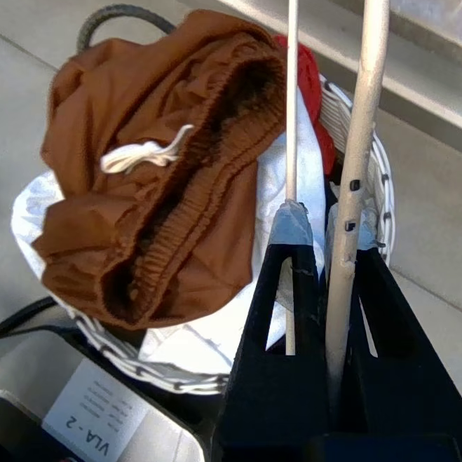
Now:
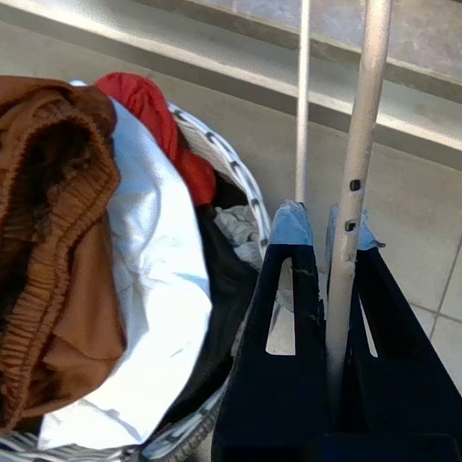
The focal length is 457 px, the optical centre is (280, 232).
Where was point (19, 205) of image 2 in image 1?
[207, 125]
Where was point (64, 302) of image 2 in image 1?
[210, 225]
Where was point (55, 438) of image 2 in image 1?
[154, 355]
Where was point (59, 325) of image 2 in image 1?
[200, 246]
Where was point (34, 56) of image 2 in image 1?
[165, 19]
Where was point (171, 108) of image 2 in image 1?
[321, 78]
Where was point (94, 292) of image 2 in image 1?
[239, 222]
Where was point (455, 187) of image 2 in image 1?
out of view
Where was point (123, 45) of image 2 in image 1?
[254, 22]
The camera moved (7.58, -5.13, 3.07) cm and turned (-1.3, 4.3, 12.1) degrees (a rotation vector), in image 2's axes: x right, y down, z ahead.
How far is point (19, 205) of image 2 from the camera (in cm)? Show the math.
Same point in image 1: (207, 125)
Lens distortion: small
Corrected for the turn = (207, 125) rotated by (1.3, -4.3, -12.1) degrees = (149, 134)
Shift in x = 149 - 19 = 130 px
Pixels from centre = 149 - 280 = -131 px
Depth = (focal length · move right - pixels from centre · move ahead) / shift = (457 · 7.58 - (-131) · 3.07) / 130 = (3464.06 - (-402.17)) / 130 = 3866.23 / 130 = 29.7 cm
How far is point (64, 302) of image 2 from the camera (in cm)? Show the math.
Same point in image 1: (210, 225)
Lens distortion: small
Corrected for the turn = (210, 225) rotated by (1.3, -4.3, -12.1) degrees = (174, 233)
Shift in x = 174 - 64 = 110 px
Pixels from centre = 174 - 280 = -106 px
Depth = (focal length · move right - pixels from centre · move ahead) / shift = (457 · 7.58 - (-106) · 3.07) / 110 = (3464.06 - (-325.42)) / 110 = 3789.48 / 110 = 34.4 cm
